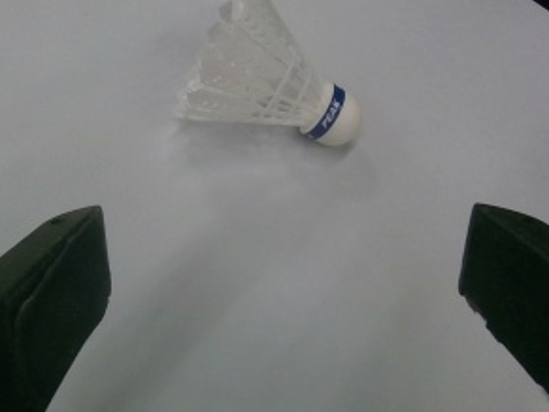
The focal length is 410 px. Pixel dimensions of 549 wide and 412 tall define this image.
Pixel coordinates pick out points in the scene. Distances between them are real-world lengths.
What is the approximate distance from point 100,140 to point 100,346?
82mm

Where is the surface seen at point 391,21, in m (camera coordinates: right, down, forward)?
(0.072, -0.114, 0.257)

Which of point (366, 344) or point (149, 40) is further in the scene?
point (149, 40)

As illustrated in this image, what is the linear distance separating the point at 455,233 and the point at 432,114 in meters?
0.07

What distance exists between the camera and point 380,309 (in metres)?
0.17

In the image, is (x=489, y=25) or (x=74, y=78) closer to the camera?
(x=74, y=78)

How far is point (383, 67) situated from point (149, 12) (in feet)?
0.43

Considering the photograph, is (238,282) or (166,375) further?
(238,282)

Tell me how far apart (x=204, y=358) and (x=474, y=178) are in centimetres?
15.9

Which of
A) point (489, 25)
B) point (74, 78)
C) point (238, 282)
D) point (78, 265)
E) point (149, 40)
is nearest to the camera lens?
point (78, 265)

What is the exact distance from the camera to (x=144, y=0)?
208 mm

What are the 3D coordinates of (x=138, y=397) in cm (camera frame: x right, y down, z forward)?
(-4.3, 6.1, 12.7)

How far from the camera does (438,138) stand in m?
0.22

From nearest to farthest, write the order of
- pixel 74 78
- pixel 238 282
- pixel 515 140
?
pixel 238 282
pixel 74 78
pixel 515 140

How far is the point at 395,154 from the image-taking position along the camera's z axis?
0.676 feet

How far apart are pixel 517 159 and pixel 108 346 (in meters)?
0.22

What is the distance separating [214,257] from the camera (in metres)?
0.15

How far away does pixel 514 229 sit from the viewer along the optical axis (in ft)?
0.27

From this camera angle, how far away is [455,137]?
0.734ft

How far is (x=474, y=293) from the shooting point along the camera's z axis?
93mm

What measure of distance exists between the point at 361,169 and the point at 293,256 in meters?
0.06

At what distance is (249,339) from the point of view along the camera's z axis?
0.14 metres

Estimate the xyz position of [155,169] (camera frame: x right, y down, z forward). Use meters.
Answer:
(-0.049, -0.015, 0.165)
